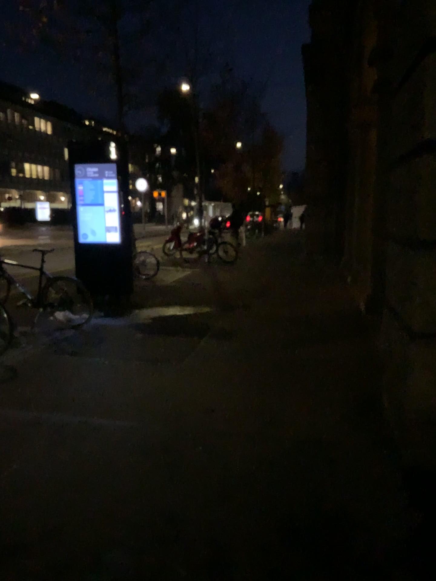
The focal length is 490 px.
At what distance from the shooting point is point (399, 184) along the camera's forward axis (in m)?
3.00

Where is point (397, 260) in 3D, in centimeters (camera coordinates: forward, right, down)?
(312, 116, -15)

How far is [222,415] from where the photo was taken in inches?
138

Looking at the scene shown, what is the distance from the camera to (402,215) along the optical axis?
307 centimetres

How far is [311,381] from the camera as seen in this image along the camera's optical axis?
4172 millimetres

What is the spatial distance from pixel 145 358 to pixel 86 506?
2.40 meters

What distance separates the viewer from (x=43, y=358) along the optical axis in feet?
15.4

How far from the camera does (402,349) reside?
116 inches

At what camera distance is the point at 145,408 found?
3.58 meters

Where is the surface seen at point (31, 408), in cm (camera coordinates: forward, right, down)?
(354, -135, 91)

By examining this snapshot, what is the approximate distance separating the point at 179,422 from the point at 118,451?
557 mm

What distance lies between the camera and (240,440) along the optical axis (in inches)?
122

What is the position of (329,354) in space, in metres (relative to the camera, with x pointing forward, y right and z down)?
(4.80, 1.11, 0.69)

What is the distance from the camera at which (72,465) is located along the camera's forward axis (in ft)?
9.06
